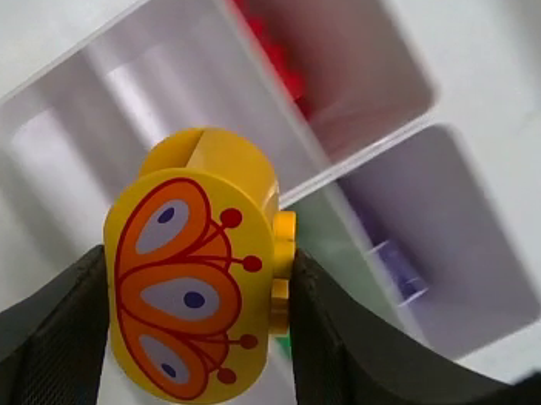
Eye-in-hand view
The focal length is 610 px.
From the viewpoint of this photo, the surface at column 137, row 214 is five inches away.
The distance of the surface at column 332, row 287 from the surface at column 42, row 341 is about two inches.
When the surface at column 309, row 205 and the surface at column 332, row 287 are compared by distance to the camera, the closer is the surface at column 332, row 287.
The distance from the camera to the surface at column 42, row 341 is three inches.
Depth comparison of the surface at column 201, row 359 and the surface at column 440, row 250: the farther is the surface at column 440, row 250.
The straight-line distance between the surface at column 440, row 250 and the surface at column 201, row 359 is seven inches.
